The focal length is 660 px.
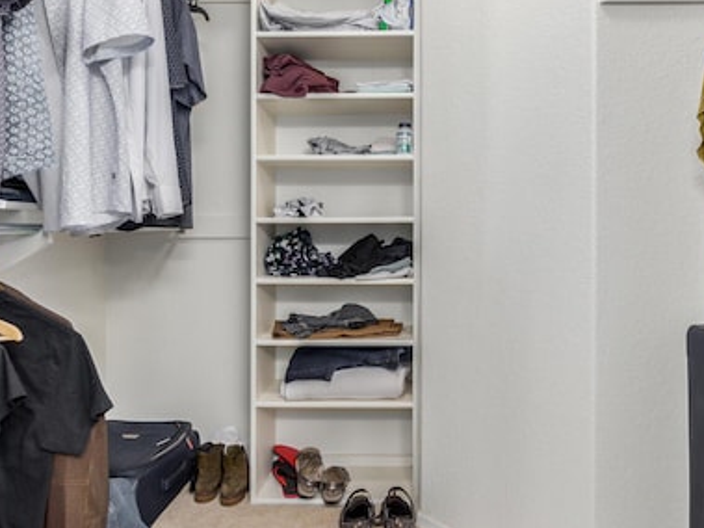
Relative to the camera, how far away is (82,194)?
4.85ft

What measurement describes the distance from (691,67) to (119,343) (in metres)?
2.28

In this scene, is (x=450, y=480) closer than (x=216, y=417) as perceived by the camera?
Yes

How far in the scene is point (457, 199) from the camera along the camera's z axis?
1994 mm

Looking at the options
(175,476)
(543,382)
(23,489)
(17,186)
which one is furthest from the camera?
(175,476)

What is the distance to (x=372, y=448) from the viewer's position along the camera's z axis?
2642 millimetres

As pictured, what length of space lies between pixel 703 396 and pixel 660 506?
355 mm

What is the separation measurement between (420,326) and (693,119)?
1034 millimetres

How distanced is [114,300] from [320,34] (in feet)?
4.43

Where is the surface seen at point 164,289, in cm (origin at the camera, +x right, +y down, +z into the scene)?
(-74, 10, 272)

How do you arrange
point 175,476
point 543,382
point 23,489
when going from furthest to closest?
point 175,476 → point 543,382 → point 23,489

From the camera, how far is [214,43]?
262 centimetres

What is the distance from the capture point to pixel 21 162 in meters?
1.24

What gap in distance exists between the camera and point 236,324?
2.69m

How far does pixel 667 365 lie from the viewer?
1.62 m

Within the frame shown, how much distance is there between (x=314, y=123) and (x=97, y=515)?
165 centimetres

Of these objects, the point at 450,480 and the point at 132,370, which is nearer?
the point at 450,480

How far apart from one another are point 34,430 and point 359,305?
54.8 inches

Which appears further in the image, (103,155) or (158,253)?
(158,253)

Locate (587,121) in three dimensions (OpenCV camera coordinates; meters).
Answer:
(0.60, -0.36, 1.61)

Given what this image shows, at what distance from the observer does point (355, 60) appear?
2521 millimetres

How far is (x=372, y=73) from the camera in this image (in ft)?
8.32

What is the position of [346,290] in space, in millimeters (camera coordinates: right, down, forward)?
(-17, 102, 2580)
